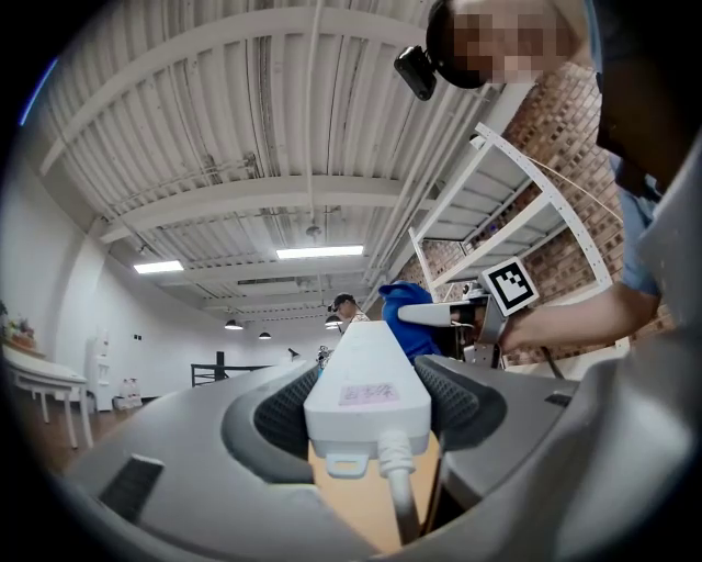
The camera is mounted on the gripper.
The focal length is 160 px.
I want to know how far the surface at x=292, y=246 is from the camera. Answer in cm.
278.7 centimeters

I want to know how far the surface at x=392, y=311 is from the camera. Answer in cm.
23.6 centimeters

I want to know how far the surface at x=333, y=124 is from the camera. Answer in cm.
125.0 centimeters

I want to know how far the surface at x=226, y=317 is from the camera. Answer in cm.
397.8 centimeters

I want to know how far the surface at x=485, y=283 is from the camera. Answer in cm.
17.1 centimeters

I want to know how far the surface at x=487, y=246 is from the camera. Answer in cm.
78.9 centimeters

